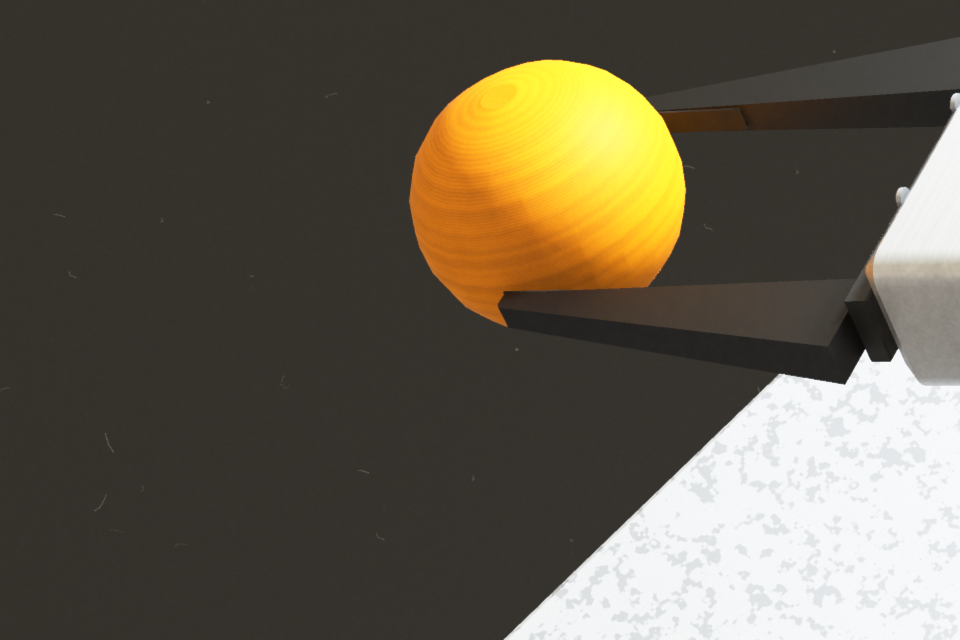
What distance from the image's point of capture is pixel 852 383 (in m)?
1.395

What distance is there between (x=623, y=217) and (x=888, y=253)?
3.67 inches

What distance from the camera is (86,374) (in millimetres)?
2534

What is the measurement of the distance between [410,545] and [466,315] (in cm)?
15.9

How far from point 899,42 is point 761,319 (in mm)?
1657

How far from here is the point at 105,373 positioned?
2533 millimetres

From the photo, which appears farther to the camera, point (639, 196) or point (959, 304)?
point (639, 196)

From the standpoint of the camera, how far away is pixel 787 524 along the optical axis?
137.1 cm

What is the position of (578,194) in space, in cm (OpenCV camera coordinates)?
(2.3, -3.0, 97.6)

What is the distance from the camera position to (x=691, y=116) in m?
1.018

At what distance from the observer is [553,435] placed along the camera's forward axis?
2461mm

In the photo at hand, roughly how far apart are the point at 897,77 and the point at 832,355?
0.101 metres

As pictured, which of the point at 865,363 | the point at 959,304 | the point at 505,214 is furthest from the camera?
the point at 865,363

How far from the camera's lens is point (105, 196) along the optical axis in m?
2.600

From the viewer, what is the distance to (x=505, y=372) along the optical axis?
8.165ft

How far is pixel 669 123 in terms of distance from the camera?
3.356 feet

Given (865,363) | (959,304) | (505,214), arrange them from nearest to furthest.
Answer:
(959,304), (505,214), (865,363)

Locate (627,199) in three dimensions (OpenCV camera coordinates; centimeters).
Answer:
(3.5, -2.9, 98.1)

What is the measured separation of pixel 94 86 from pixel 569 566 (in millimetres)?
480

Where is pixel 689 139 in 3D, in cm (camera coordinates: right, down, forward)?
(13.0, -11.2, 255.4)

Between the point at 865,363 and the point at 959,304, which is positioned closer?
the point at 959,304

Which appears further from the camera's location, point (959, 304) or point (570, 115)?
point (570, 115)

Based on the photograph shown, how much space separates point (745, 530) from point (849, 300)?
46.2 centimetres
